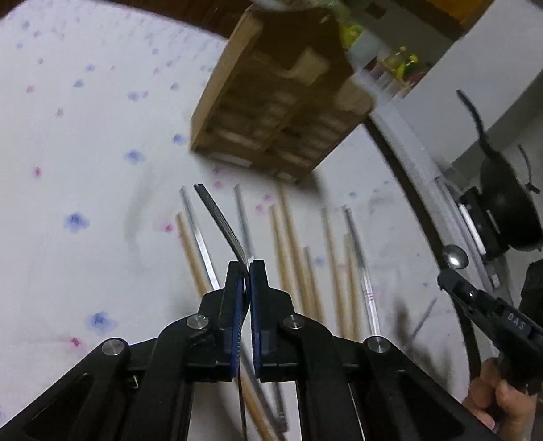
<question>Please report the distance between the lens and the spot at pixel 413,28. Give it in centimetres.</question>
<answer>105.9 centimetres.</answer>
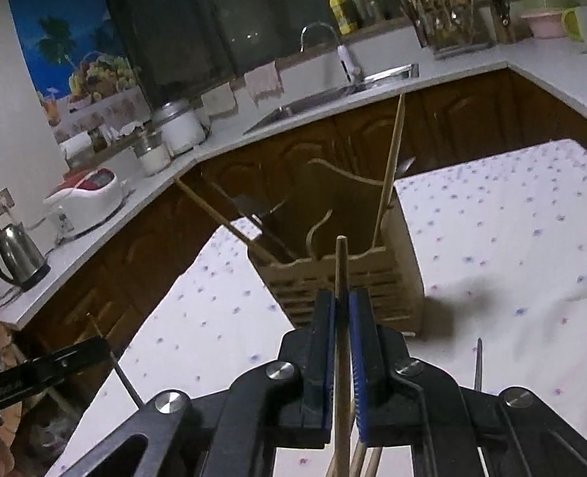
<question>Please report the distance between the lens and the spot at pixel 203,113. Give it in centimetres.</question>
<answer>210.5 centimetres.</answer>
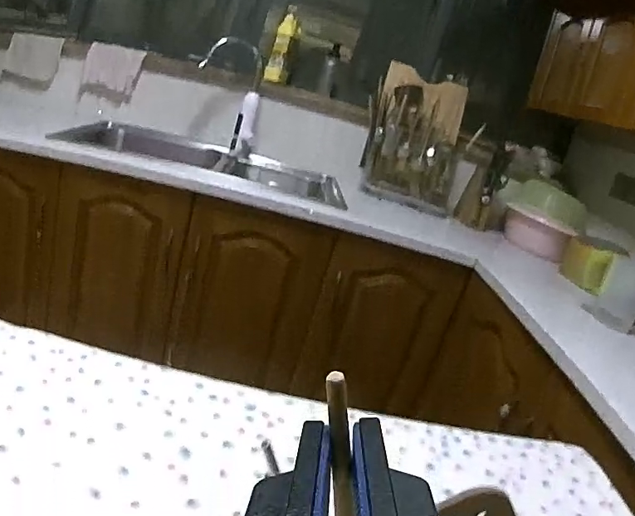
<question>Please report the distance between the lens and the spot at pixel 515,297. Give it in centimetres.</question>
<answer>102.4 centimetres.</answer>
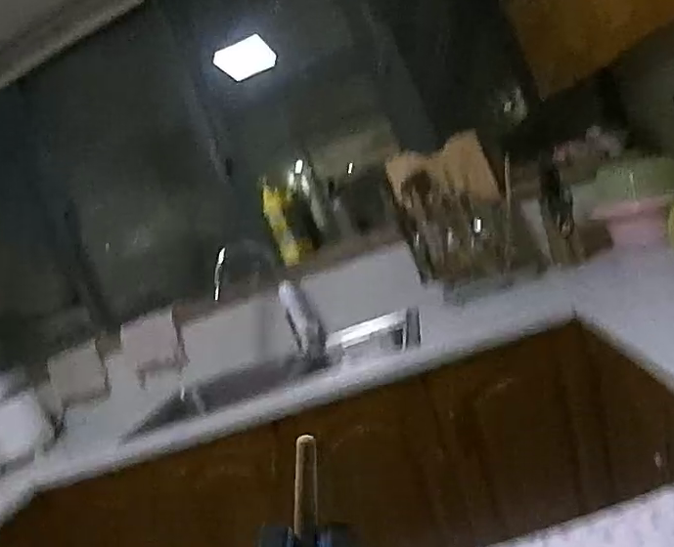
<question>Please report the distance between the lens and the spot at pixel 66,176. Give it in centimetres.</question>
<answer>209.5 centimetres.</answer>
